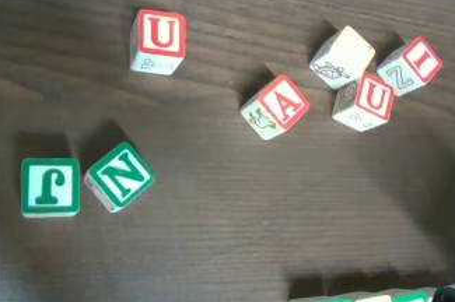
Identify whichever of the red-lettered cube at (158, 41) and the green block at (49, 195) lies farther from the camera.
the red-lettered cube

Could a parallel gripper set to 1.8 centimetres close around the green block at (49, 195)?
no

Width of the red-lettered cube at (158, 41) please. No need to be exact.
around 3 centimetres

